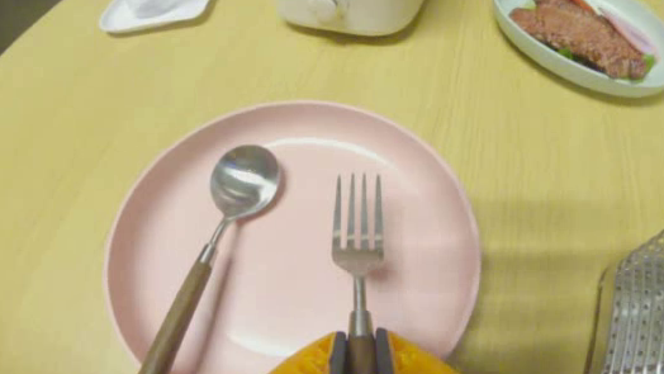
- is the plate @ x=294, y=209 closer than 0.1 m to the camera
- No
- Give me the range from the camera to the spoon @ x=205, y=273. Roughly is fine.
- About 0.21 m.
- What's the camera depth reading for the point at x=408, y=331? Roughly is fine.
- It's about 0.21 m away.
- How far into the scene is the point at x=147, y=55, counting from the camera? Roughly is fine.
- I'd estimate 0.37 m.
